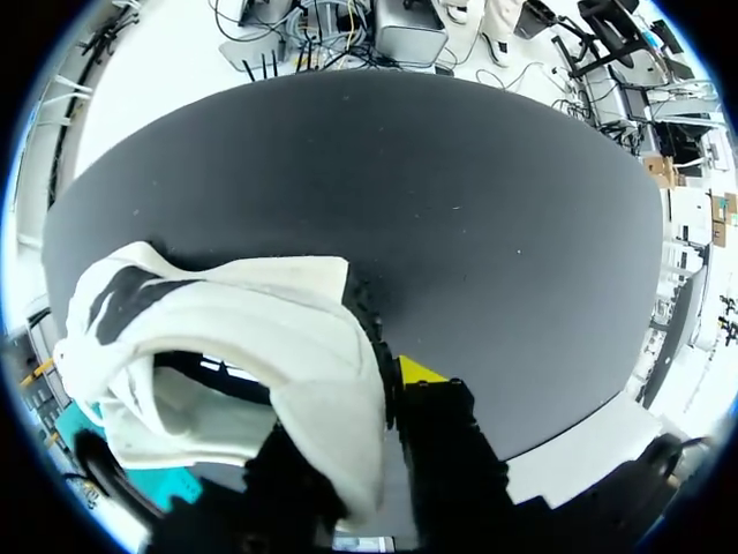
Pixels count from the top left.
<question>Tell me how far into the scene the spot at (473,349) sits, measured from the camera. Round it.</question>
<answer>approx. 17 cm</answer>
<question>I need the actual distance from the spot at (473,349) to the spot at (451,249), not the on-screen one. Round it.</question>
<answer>approx. 8 cm</answer>
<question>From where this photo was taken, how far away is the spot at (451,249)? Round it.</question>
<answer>approx. 15 cm</answer>
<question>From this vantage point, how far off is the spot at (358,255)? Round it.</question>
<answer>approx. 15 cm</answer>
